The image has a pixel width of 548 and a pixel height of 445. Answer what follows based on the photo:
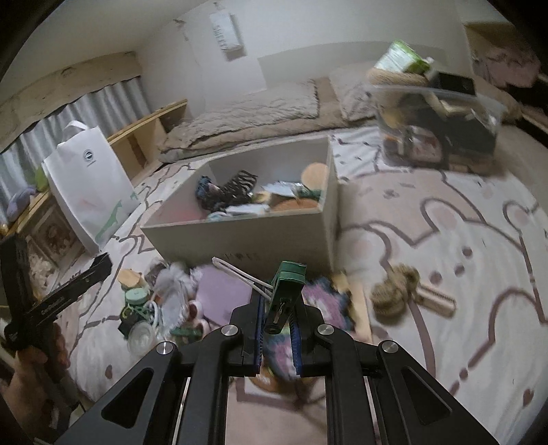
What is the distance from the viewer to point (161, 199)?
2.220 ft

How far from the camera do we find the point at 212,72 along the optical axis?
1014 millimetres

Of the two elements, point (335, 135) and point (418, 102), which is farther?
point (335, 135)

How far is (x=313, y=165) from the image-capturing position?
42.9cm

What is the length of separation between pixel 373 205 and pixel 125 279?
53.4 cm

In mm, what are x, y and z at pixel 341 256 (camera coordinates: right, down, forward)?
(97, 31, 300)

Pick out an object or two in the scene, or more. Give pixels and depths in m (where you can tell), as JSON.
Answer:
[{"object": "clear plastic bin", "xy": [438, 123]}, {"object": "green clip", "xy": [285, 291], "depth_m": 0.084}, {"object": "knotted rope toy", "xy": [393, 291]}]

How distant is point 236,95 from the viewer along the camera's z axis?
1123 millimetres

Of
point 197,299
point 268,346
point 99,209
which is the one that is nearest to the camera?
point 268,346

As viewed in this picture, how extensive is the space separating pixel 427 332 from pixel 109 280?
0.64 metres

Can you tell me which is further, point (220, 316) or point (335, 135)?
point (335, 135)

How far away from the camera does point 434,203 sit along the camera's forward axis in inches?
12.59

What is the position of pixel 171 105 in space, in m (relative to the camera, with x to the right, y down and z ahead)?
(-0.664, -0.822, 1.030)

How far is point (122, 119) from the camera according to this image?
957 mm

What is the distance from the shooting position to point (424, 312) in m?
0.20

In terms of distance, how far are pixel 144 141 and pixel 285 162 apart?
1124 millimetres

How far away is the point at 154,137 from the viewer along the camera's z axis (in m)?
1.02

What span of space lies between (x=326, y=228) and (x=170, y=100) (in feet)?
5.21
